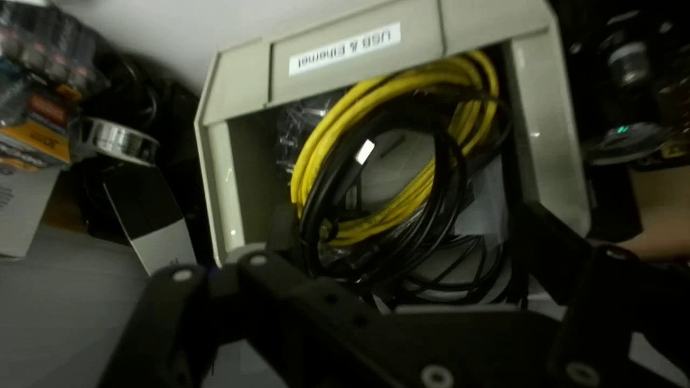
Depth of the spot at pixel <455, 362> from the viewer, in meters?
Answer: It's about 0.072 meters away.
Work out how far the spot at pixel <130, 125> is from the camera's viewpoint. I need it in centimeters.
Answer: Around 32.7 centimeters.
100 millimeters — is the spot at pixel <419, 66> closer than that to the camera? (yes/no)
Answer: no
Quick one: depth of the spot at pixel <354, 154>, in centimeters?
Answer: It's about 22.5 centimeters away.
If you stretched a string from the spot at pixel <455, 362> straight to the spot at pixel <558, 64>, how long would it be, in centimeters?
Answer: That's roughly 19.5 centimeters.
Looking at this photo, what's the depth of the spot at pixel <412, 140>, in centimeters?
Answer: Roughly 32.0 centimeters.
